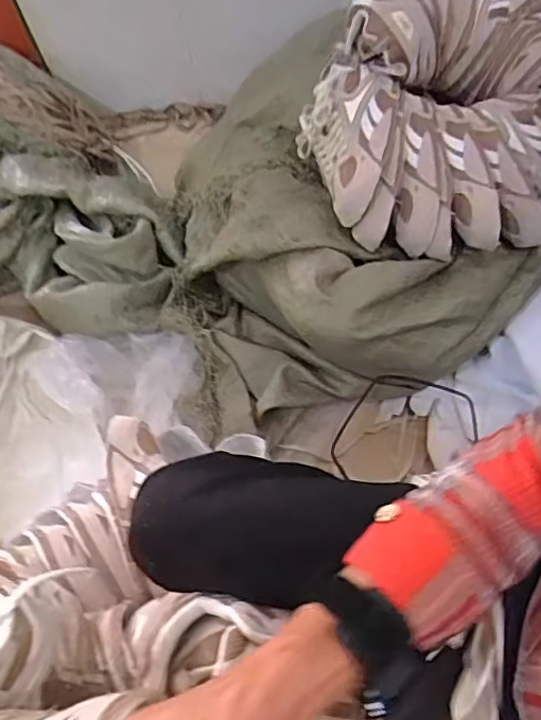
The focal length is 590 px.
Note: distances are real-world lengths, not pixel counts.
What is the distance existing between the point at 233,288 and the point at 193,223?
15.1 centimetres

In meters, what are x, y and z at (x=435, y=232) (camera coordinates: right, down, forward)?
(0.229, -0.175, 0.821)

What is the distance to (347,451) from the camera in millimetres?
920

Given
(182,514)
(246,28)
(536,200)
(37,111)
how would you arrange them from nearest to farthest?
1. (182,514)
2. (536,200)
3. (37,111)
4. (246,28)

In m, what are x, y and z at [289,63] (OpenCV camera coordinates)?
(0.036, -0.537, 1.109)

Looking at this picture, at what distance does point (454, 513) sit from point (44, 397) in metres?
0.853

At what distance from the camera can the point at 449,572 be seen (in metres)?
0.305

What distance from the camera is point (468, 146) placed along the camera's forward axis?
32.33 inches

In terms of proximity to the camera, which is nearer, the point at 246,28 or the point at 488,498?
the point at 488,498

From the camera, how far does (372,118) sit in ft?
2.692

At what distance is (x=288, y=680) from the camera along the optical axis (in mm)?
268

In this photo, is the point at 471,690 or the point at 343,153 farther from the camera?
the point at 343,153

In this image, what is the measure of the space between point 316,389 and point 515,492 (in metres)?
0.611

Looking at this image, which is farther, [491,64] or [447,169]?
[491,64]

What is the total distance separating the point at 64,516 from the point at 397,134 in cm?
66.1

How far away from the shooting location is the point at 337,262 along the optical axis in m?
0.818

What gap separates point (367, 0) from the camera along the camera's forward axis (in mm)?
830

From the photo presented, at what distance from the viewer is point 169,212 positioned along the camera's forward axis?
1.161 metres

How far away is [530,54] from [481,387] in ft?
1.668

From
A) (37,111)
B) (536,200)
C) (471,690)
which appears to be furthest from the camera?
(37,111)

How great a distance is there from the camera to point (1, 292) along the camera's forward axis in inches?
45.97

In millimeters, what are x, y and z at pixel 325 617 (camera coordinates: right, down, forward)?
(28, 130, 292)

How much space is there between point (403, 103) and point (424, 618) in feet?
2.395
